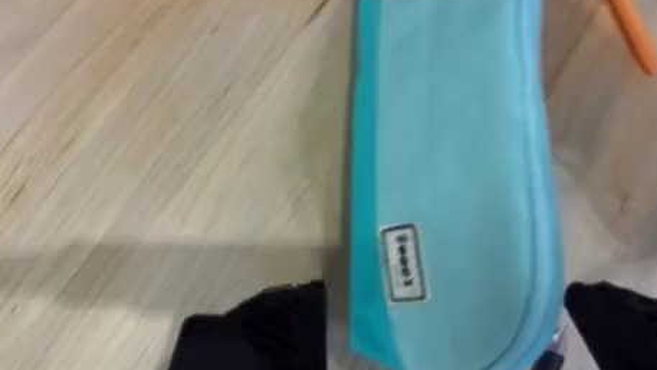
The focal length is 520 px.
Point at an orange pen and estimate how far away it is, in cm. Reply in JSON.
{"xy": [626, 12], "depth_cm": 32.4}
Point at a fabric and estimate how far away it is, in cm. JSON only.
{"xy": [456, 274], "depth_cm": 20.2}
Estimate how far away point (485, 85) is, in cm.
19.9
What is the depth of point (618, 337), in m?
0.169
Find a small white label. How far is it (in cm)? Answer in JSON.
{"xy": [398, 236], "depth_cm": 21.9}
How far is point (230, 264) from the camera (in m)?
0.252
